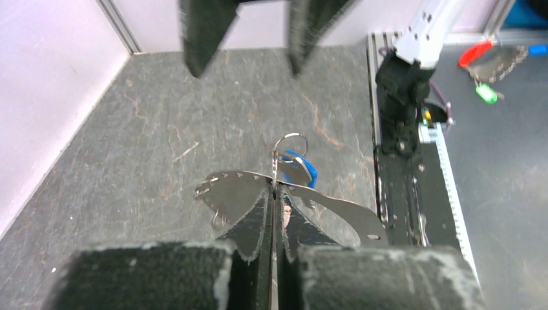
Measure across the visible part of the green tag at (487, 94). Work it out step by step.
Physical span: about 4.9 cm
Edge pixels: (478, 85), (495, 102)
Span in pixels = sqrt((495 - 478)^2 + (102 - 85)^2) = 24 px
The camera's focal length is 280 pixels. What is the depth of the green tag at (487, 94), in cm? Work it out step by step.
Distance = focal length * physical span / span in pixels = 280 * 4.9 / 24 = 57.2 cm
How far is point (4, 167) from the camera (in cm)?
56.2
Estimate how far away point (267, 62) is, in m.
0.750
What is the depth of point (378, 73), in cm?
49.7
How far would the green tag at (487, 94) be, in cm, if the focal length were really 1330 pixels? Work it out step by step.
Distance = focal length * physical span / span in pixels = 1330 * 4.9 / 24 = 271.5 cm
